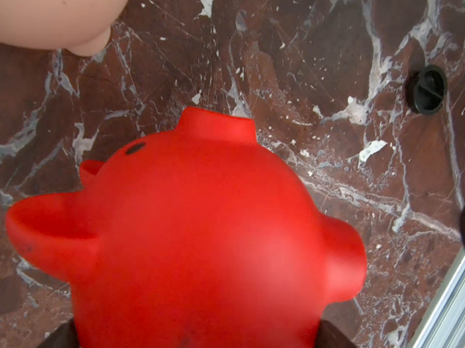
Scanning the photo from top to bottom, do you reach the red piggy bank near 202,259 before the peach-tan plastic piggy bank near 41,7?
no
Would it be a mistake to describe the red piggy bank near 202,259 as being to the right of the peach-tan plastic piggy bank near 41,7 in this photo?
no
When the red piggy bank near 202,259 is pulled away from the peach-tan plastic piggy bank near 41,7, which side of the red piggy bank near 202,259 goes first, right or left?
right
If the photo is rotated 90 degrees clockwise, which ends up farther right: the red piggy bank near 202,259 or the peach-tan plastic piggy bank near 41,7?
the peach-tan plastic piggy bank
